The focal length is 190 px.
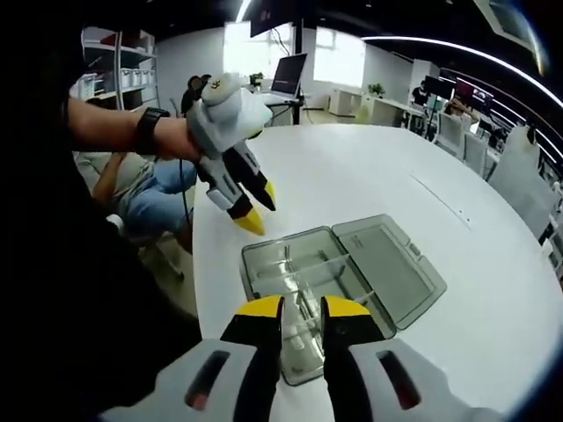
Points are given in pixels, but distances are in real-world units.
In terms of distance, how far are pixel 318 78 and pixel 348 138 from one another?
4.613 m

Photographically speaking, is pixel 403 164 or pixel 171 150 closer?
pixel 171 150

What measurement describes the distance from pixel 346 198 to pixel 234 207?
0.785 feet

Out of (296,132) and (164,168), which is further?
(164,168)

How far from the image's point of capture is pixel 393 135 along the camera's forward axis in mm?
805

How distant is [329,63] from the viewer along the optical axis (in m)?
3.684

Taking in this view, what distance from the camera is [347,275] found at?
0.711 feet

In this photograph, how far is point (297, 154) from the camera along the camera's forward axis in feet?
1.718

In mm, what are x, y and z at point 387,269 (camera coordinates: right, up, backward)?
(128, -77, -230)

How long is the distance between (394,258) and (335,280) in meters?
0.096

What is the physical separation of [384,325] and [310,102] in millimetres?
5191

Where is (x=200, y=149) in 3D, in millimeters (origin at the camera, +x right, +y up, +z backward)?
(-101, 70, -170)

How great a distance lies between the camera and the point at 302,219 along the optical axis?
321mm

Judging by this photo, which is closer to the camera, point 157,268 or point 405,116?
point 157,268

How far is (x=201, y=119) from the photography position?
14.3 centimetres

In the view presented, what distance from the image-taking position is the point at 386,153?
58.8cm

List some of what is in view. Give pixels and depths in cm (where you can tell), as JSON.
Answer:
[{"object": "table", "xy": [352, 167], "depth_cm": 47.8}, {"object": "clear divider", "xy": [305, 271]}, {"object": "box", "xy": [338, 281], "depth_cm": 23.0}]

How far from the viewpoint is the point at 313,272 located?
0.667 ft
